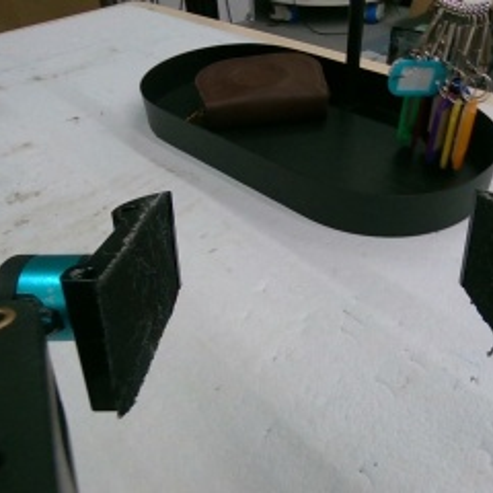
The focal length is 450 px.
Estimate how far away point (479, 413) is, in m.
0.178
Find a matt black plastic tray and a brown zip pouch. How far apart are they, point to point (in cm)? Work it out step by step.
Matt black plastic tray: at (331, 167), depth ≈ 31.6 cm
Brown zip pouch: at (259, 89), depth ≈ 35.3 cm
Difference in the image plane ≈ 8.7 cm
Depth difference = 35.3 − 31.6 = 3.7 cm
Total distance = √(difference in the image plane² + depth difference²) = √(8.7² + 3.7²) = 9.5 cm
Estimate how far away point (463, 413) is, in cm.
17.8
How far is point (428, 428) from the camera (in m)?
0.174
